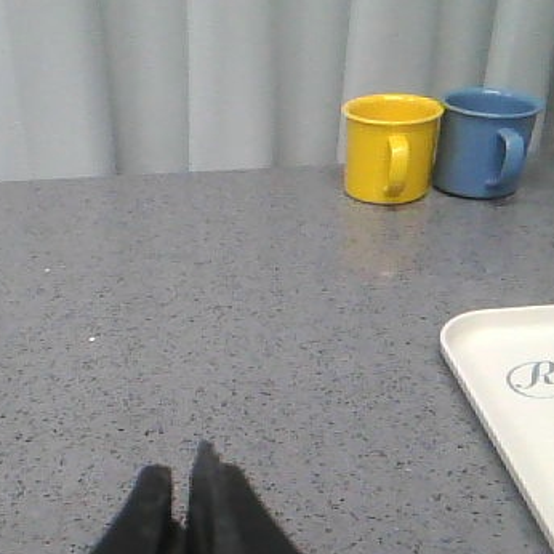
the yellow mug width, estimated (centimetres) = 6.5
